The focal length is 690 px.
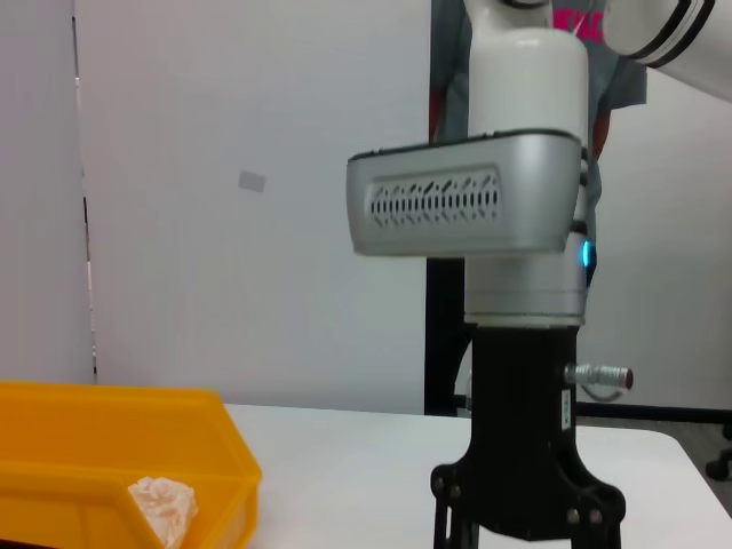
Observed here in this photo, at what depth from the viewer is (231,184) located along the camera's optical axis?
0.799m

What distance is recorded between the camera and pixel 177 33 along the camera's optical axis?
2.529ft

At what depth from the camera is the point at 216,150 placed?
0.793 m

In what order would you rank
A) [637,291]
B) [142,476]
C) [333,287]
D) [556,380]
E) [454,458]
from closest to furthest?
[556,380] → [142,476] → [454,458] → [333,287] → [637,291]

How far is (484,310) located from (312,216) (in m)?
0.535

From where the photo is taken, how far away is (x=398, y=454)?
677mm

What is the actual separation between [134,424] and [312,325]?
341mm

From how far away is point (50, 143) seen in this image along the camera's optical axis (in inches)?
29.06

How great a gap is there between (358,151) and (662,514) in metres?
0.463

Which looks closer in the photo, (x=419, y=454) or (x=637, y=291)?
(x=419, y=454)

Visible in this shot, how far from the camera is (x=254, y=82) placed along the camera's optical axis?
77.3 centimetres

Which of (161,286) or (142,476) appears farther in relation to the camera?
(161,286)

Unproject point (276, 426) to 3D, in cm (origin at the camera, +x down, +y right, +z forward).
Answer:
(16.1, -8.8, 75.2)

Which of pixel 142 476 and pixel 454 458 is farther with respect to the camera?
pixel 454 458

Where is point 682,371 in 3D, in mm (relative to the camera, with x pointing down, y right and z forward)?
(347, 1198, 2596)

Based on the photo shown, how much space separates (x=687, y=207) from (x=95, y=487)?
246.1cm

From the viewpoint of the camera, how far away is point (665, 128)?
2390 millimetres

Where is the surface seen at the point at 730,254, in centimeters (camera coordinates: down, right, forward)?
(-8.0, 130.6, 246.6)

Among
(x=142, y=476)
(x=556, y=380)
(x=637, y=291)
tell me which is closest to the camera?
(x=556, y=380)

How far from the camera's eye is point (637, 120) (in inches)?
94.19

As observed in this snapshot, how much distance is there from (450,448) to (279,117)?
402 mm

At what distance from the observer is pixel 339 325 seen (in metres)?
0.820

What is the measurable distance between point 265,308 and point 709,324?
2205mm
